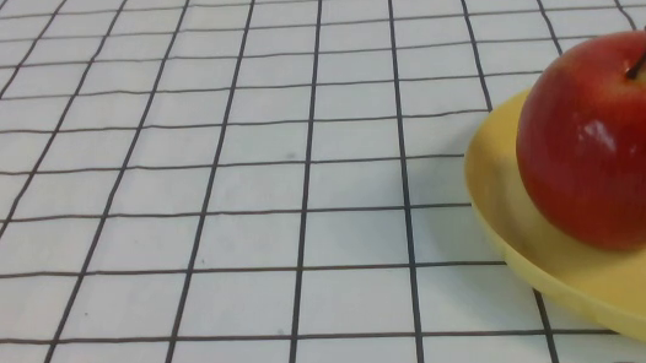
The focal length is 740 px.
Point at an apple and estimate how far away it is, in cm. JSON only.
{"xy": [610, 134], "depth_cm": 26.2}
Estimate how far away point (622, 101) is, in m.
0.262
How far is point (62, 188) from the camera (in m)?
0.384
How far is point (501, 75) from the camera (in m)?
0.425
